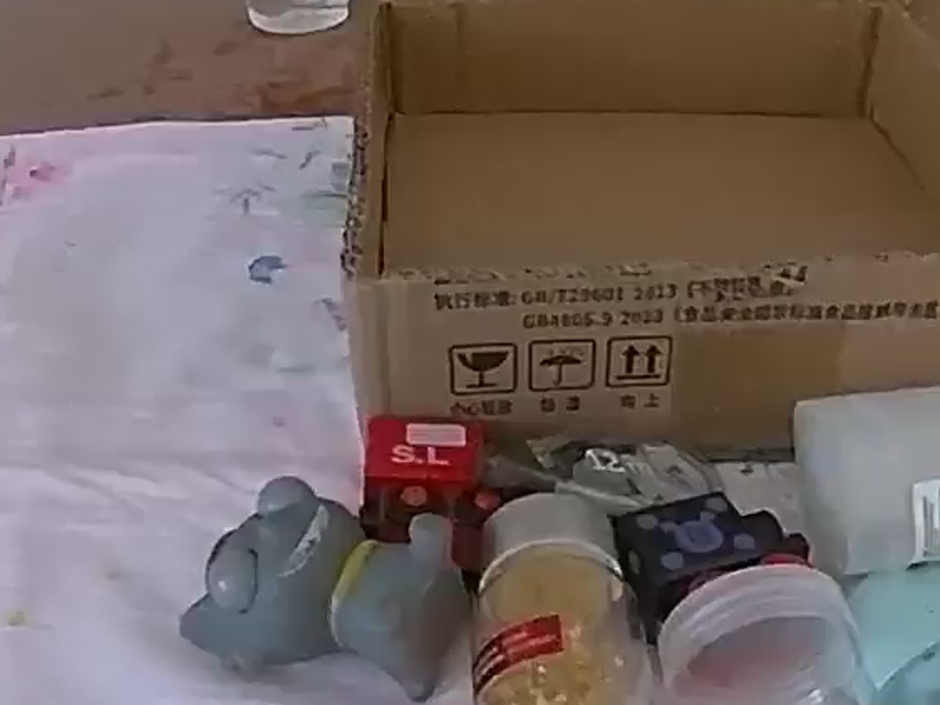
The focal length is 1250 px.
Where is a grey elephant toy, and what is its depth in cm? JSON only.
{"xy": [297, 575], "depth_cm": 33.0}
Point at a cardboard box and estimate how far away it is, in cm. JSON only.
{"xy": [679, 220], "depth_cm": 48.6}
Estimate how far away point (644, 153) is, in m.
0.532
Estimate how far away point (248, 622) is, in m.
0.334
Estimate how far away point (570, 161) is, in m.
0.528
